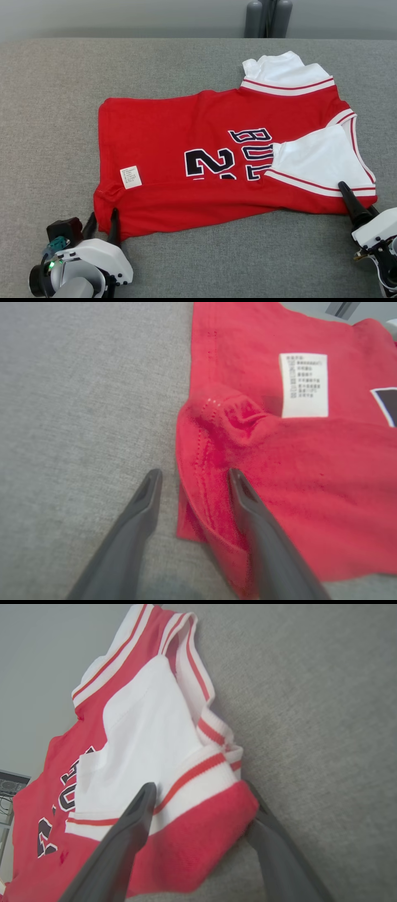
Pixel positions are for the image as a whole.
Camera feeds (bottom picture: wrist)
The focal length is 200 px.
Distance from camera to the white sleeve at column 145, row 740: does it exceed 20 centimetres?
No
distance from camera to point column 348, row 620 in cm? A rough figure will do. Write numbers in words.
Eight centimetres
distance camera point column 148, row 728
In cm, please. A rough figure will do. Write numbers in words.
Thirteen centimetres
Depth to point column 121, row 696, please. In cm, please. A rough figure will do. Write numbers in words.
Sixteen centimetres
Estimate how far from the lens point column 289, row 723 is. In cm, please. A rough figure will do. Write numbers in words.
Nine centimetres
